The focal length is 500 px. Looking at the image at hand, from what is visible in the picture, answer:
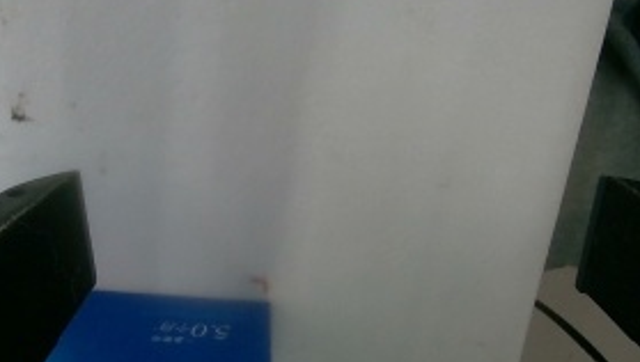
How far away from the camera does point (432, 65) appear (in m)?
0.225

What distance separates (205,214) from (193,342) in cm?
5.8

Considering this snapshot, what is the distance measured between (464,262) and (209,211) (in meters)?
0.131

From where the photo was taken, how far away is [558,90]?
0.772 feet

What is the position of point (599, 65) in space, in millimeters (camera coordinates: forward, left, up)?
(338, -183, 76)

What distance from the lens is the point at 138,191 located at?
22.8 cm

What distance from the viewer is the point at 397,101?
229 millimetres

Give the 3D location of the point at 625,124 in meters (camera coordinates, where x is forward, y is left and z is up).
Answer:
(0.341, -0.200, 0.037)

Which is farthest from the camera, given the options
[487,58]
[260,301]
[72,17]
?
[260,301]

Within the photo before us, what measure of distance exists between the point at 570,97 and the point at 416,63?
0.246ft

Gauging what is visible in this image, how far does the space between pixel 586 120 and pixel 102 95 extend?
0.996 ft

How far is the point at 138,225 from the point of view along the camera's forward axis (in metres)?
0.233

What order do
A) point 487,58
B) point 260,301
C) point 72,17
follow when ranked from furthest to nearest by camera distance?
point 260,301, point 487,58, point 72,17

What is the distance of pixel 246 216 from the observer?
238mm

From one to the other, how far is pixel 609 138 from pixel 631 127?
1.5 centimetres

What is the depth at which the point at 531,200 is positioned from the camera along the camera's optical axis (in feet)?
0.827

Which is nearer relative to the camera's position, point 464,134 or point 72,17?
point 72,17

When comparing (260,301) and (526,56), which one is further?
(260,301)

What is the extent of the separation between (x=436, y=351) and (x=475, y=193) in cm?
9.1

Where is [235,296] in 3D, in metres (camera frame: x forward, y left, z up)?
(0.251, 0.044, -0.059)

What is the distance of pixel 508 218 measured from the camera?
0.254 meters

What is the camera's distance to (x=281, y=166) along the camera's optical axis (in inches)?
9.14
